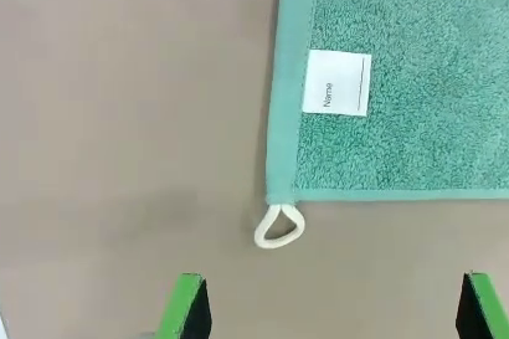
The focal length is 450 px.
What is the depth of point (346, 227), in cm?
26.2
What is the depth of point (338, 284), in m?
0.277
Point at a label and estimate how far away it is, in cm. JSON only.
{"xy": [337, 82], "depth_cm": 22.7}
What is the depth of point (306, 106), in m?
0.228
